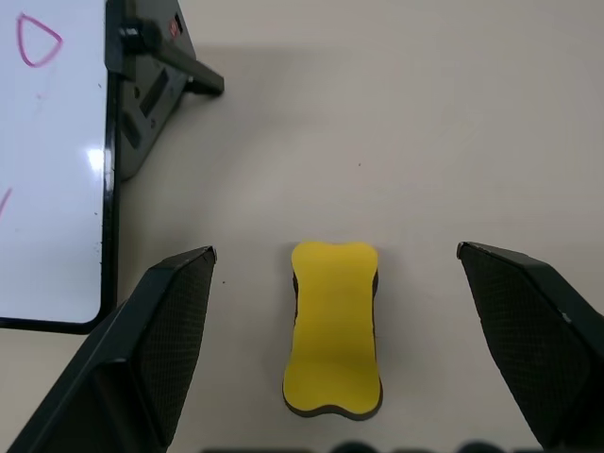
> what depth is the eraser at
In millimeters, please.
153 mm
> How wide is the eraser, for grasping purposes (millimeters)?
33 mm
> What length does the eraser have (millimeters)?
70 mm
